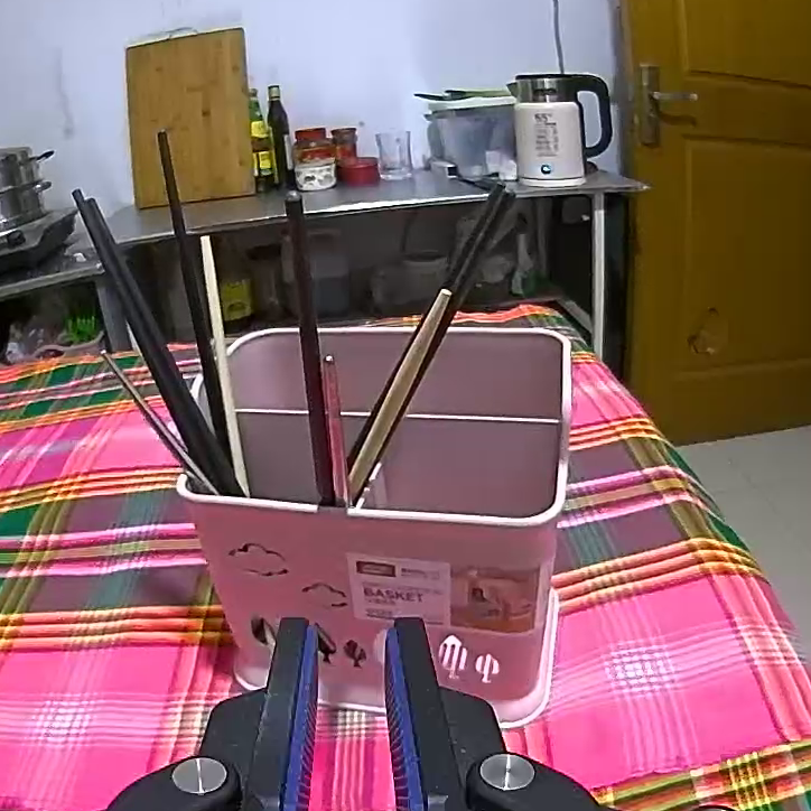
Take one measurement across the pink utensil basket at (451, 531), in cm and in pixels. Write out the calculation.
True span ≈ 13.7 cm
Edges: (186, 504), (556, 529)
Apparent span = √((556 − 186)² + (529 − 504)²) = 371 px
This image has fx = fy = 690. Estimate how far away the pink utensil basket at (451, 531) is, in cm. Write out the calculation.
Depth = focal length × true span / apparent span = 690 × 13.7 / 371 = 25.5 cm
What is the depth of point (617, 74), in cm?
153.5
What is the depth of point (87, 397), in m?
0.651
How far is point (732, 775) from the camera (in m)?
0.225
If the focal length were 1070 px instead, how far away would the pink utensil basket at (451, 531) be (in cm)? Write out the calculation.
Depth = focal length × true span / apparent span = 1070 × 13.7 / 371 = 39.5 cm
